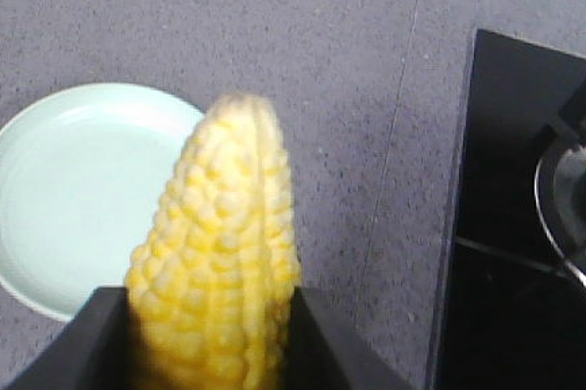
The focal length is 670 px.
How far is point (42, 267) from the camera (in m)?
0.446
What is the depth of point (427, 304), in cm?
46.9
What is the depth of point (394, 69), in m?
0.594
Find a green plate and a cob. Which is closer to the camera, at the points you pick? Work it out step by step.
Green plate: at (70, 177), depth ≈ 49.1 cm
Cob: at (215, 271), depth ≈ 10.4 cm
Depths: 10.4 < 49.1
Answer: cob
